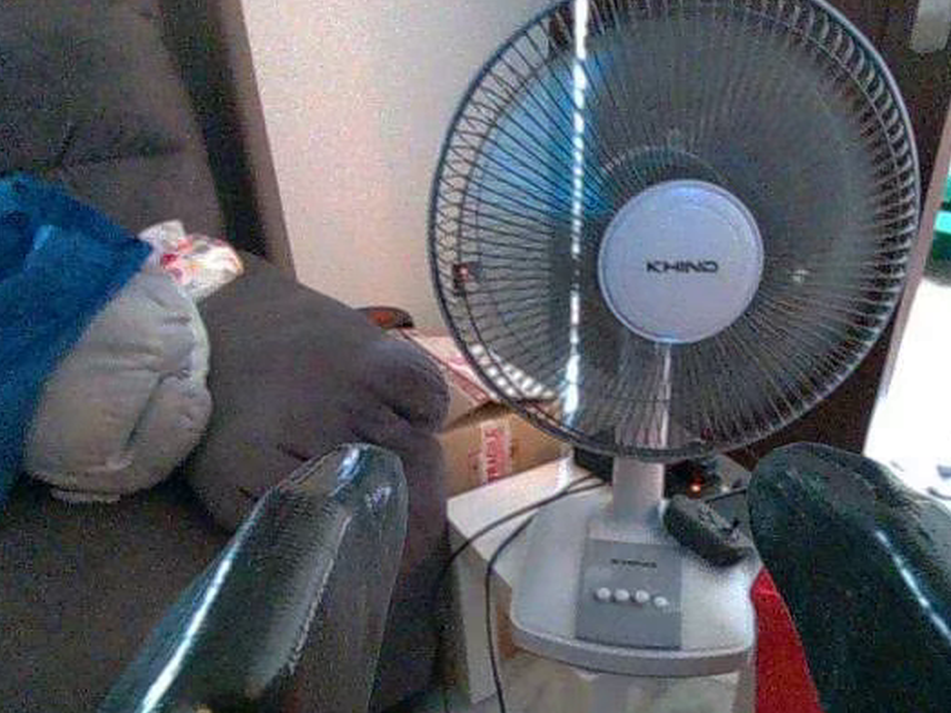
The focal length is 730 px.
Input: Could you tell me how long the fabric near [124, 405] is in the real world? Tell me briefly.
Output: Looks like 0.235 m.
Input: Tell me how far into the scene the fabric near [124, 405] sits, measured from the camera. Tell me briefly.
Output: The fabric near [124, 405] sits about 0.712 m away.
